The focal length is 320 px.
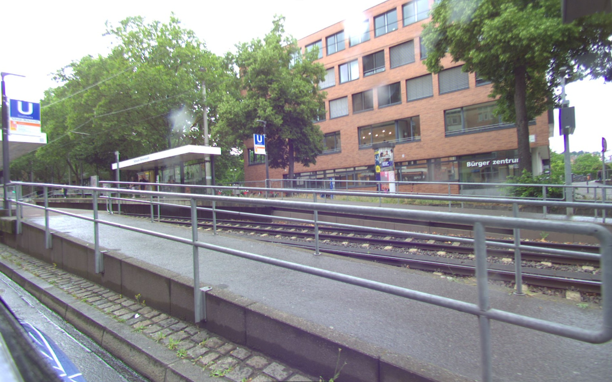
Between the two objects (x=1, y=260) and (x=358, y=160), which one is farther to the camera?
(x=358, y=160)

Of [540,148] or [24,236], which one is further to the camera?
[540,148]

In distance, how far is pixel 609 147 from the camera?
41.9 feet

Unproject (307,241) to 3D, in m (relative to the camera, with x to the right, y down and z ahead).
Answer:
(0.19, 1.52, 9.73)

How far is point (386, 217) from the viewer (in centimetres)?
1129

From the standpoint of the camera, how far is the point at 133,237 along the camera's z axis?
19.0 ft

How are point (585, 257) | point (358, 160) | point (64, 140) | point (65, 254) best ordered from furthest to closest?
point (64, 140) → point (358, 160) → point (585, 257) → point (65, 254)

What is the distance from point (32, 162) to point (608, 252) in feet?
277

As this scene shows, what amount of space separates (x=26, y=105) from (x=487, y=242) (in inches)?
537

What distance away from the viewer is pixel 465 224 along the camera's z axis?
9.68 meters

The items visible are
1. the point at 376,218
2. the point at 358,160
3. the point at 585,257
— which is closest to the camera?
the point at 585,257

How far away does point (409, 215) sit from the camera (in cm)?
1072

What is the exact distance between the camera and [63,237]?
18.2 ft

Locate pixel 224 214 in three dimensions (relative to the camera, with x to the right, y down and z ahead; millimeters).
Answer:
(-4163, 1301, 17307)

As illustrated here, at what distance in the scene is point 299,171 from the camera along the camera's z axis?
117ft

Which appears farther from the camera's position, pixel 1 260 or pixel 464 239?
pixel 464 239

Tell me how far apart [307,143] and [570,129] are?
53.6ft

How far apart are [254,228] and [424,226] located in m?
6.62

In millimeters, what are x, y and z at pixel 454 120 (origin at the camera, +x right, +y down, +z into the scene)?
(14149, -6285, 29379)

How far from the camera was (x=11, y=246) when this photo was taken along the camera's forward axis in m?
8.01

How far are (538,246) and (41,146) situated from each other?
18067 millimetres

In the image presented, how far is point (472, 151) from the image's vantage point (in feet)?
81.3

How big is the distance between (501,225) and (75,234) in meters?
10.4
